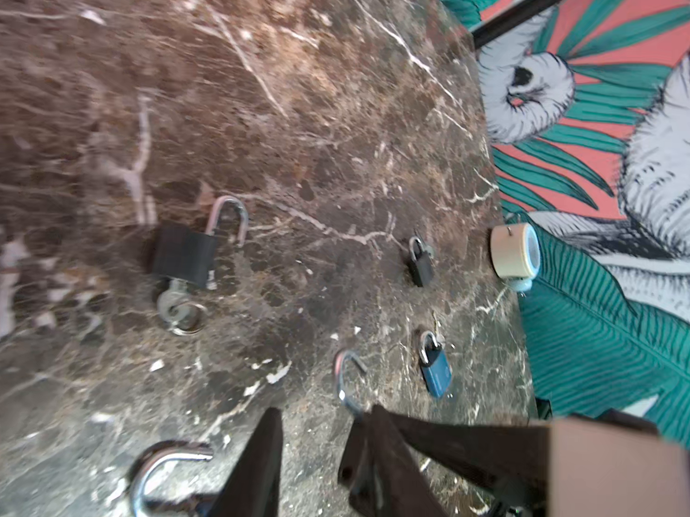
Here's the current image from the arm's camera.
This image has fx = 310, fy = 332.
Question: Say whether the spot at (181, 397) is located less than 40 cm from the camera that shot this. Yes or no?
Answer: yes

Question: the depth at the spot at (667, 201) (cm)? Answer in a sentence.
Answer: It's about 54.1 cm away.

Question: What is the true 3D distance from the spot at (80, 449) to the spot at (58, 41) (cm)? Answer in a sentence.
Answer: It's about 18.1 cm.

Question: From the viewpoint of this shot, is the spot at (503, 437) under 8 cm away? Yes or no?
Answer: no

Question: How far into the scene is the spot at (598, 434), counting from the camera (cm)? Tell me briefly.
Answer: Around 6.9 cm.

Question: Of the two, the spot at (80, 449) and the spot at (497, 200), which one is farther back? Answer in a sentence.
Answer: The spot at (497, 200) is more distant.

